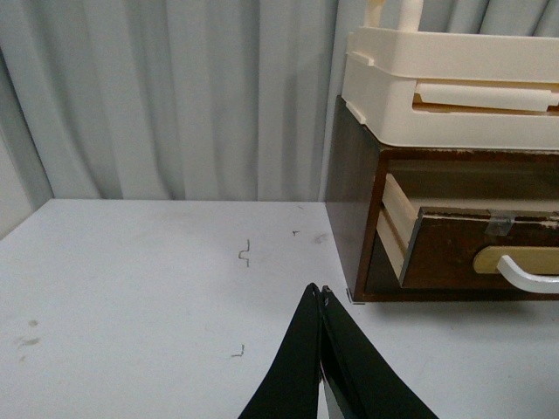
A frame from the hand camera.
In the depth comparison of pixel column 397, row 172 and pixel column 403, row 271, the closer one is pixel column 403, row 271.
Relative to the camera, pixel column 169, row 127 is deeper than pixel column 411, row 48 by 30.2 cm.
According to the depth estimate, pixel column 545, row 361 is 39.5 cm from the camera.
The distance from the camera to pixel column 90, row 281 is 49.3 cm.
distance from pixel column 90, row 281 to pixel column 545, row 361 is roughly 58.6 cm
